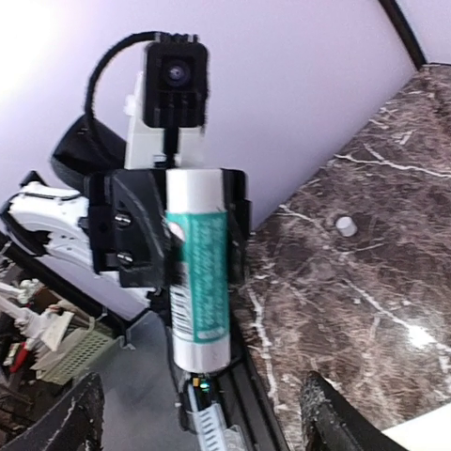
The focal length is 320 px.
| Euclidean distance the small white cap located at (346,225) to the teal-labelled glue stick located at (195,215) (inches) | 16 |
| nearer the camera, the small white cap located at (346,225) or the teal-labelled glue stick located at (195,215) | teal-labelled glue stick |
